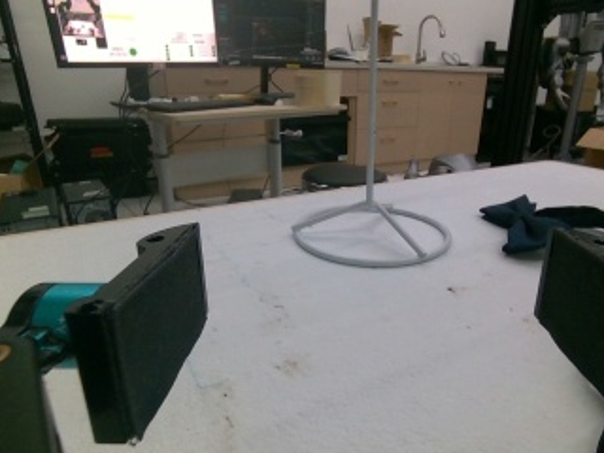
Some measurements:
Q: Of point <418, 36> and point <153, 55>, which one is farther from the camera?
A) point <153, 55>
B) point <418, 36>
A: B) point <418, 36>
Q: Of point <138, 142> and point <199, 357>, which one is farther from the camera?
A) point <199, 357>
B) point <138, 142>
A: B) point <138, 142>
Q: Of point <546, 378> and point <599, 225>, which one is farther from the camera?
A) point <546, 378>
B) point <599, 225>
A: B) point <599, 225>
